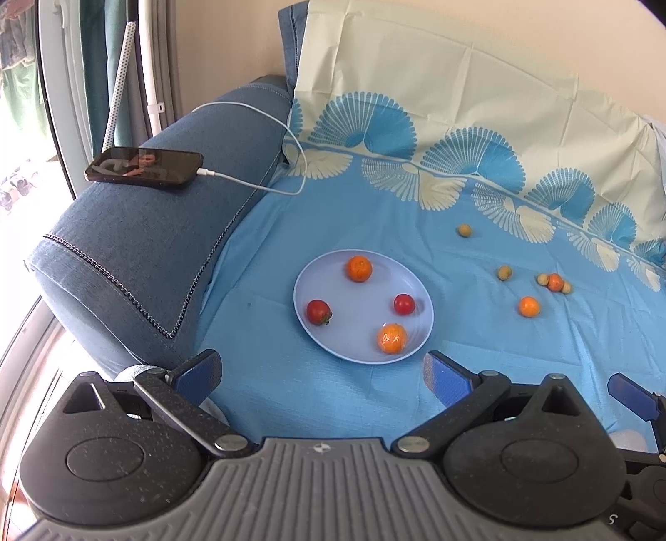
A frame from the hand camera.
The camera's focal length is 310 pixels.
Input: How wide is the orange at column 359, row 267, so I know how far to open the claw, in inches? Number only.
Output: 1.5
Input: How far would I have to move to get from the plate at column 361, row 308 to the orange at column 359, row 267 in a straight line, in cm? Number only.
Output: 6.2
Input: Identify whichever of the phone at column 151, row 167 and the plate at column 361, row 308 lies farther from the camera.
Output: plate
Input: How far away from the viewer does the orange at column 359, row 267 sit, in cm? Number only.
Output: 45.1
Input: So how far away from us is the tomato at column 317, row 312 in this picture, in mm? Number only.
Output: 390
